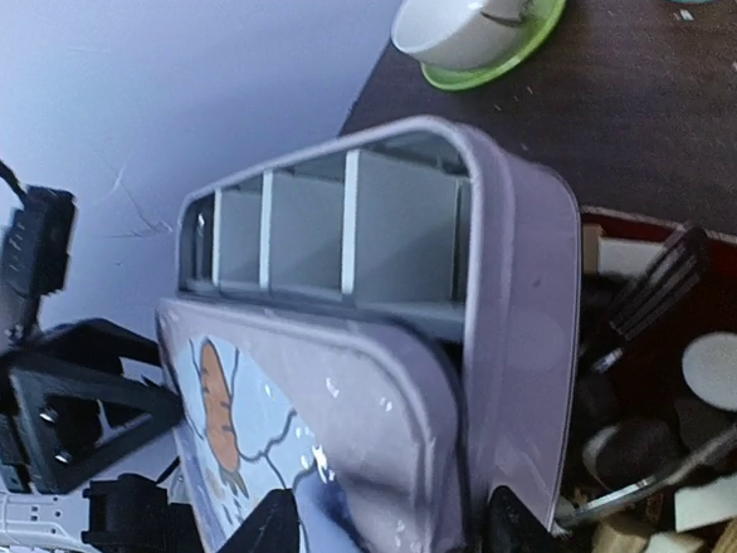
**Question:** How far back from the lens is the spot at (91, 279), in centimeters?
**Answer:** About 44.6 cm.

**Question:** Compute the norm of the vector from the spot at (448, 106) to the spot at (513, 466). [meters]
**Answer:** About 0.300 m.

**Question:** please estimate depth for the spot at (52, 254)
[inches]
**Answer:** About 7.1 in.

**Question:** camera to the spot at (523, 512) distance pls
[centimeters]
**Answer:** About 7.3 cm.

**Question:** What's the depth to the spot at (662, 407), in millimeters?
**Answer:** About 144 mm.

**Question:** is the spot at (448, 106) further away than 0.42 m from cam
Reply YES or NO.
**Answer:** NO.

